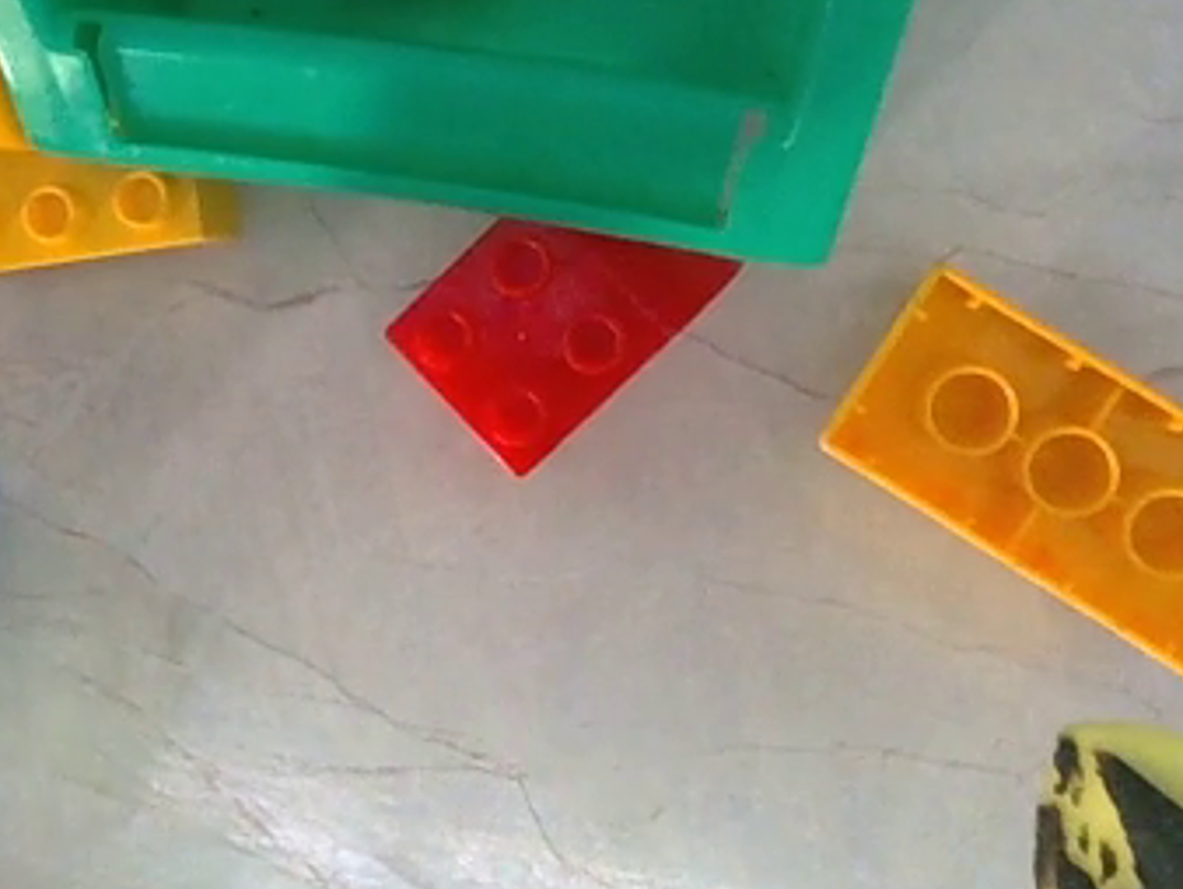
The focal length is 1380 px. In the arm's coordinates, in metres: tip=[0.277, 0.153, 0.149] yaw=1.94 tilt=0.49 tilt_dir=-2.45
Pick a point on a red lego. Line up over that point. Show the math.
Red lego: at (558, 337)
Going straight down, the gripper lands at: (587, 496)
Error right in the picture ~ -0.003 m
Error up in the picture ~ 0.027 m
Picture right, in the arm's axes = (cos(yaw), sin(yaw)) = (cos(1.94), sin(1.94)) = (-0.361, 0.933)
Picture up, in the arm's axes = (-sin(yaw), cos(yaw)) = (-0.933, -0.361)
Move = error right * picture right + error up * picture up = -0.003 * (-0.361, 0.933) + 0.027 * (-0.933, -0.361) = (-0.024, -0.013) m
Target = tip + move = (0.277, 0.153) + (-0.024, -0.013) = (0.253, 0.140) m
Distance to move = sqrt((-0.024)**2 + (-0.013)**2) = 0.027 m
Lined up before the move (within 0.02 m)? 0.027 >= 0.02, so no
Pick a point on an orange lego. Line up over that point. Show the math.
Orange lego: at (1079, 474)
Going straight down, the gripper lands at: (587, 496)
Error right in the picture ~ 0.071 m
Error up in the picture ~ 0.007 m
Picture right, in the arm's axes = (cos(yaw), sin(yaw)) = (cos(1.94), sin(1.94)) = (-0.361, 0.933)
Picture up, in the arm's axes = (-sin(yaw), cos(yaw)) = (-0.933, -0.361)
Move = error right * picture right + error up * picture up = 0.071 * (-0.361, 0.933) + 0.007 * (-0.933, -0.361) = (-0.032, 0.064) m
Target = tip + move = (0.277, 0.153) + (-0.032, 0.064) = (0.245, 0.217) m
Distance to move = sqrt((-0.032)**2 + 0.064**2) = 0.072 m
Lined up before the move (within 0.02 m)? 0.072 >= 0.02, so no
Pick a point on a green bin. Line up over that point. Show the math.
Green bin: at (446, 103)
Going straight down, the gripper lands at: (587, 496)
Error right in the picture ~ -0.016 m
Error up in the picture ~ 0.060 m
Picture right, in the arm's axes = (cos(yaw), sin(yaw)) = (cos(1.94), sin(1.94)) = (-0.361, 0.933)
Picture up, in the arm's axes = (-sin(yaw), cos(yaw)) = (-0.933, -0.361)
Move = error right * picture right + error up * picture up = -0.016 * (-0.361, 0.933) + 0.060 * (-0.933, -0.361) = (-0.050, -0.037) m
Target = tip + move = (0.277, 0.153) + (-0.050, -0.037) = (0.227, 0.116) m
Distance to move = sqrt((-0.050)**2 + (-0.037)**2) = 0.062 m
Lined up before the move (within 0.02 m)? 0.062 >= 0.02, so no
